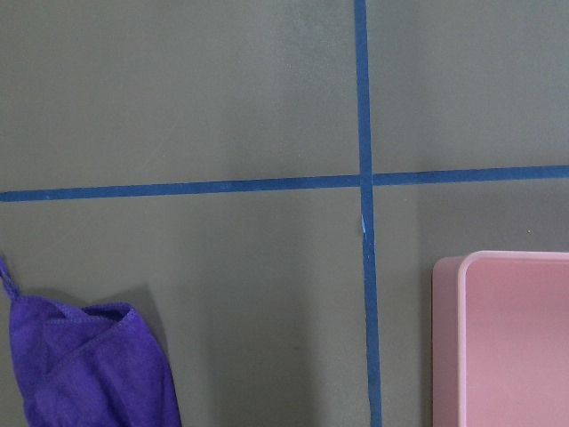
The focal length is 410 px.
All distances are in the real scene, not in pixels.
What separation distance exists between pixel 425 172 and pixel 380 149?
4.2 cm

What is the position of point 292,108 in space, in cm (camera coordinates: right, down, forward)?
(0.6, -9.0, 35.8)

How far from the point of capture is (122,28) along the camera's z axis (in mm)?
380

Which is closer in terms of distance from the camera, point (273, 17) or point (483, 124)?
point (483, 124)

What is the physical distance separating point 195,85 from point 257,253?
16.1 cm

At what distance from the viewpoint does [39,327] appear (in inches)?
14.39

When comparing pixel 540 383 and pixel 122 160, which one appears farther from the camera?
pixel 122 160

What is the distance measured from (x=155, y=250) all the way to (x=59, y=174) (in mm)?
117

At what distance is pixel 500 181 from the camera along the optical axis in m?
0.335

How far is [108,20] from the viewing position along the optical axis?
0.382 meters

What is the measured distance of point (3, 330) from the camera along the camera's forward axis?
383 millimetres

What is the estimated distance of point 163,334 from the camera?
364mm

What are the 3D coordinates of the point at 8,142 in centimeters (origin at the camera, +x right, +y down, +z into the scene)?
(-26.3, -6.6, 38.9)

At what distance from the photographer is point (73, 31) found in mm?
386

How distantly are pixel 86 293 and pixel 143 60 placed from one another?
0.716 ft

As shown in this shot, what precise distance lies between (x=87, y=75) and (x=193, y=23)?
11.0 centimetres

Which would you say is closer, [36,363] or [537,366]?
[537,366]

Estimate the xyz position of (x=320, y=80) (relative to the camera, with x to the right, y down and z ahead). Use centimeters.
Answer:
(3.0, -11.4, 35.7)

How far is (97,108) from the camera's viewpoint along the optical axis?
37.9cm

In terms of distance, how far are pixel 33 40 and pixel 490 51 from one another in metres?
0.415

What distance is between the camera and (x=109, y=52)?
38.1 cm
